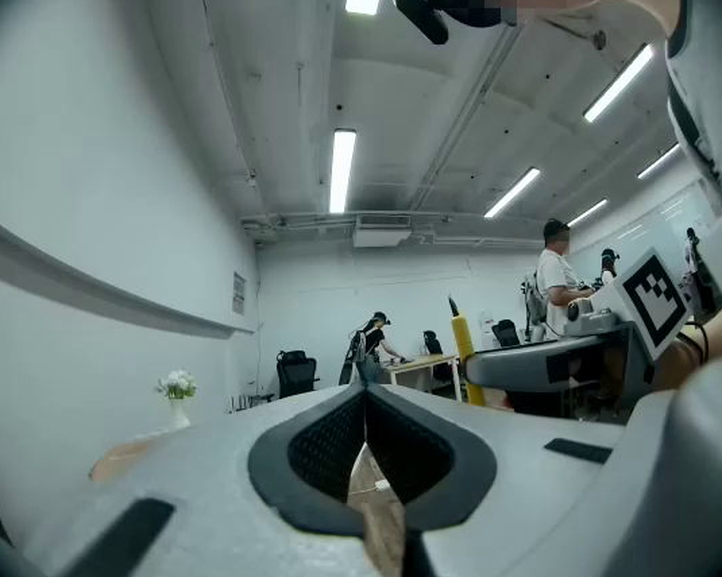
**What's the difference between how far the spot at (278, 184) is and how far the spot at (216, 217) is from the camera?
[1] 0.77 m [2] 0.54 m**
2

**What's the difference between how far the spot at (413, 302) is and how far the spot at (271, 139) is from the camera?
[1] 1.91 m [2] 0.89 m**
1

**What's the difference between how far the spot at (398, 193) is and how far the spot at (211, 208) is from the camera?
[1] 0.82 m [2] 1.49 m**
2

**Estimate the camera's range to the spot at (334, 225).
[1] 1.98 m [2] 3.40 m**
2

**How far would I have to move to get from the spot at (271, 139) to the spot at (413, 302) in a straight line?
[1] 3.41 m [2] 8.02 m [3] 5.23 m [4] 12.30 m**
1

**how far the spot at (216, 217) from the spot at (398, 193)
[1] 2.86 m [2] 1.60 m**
1

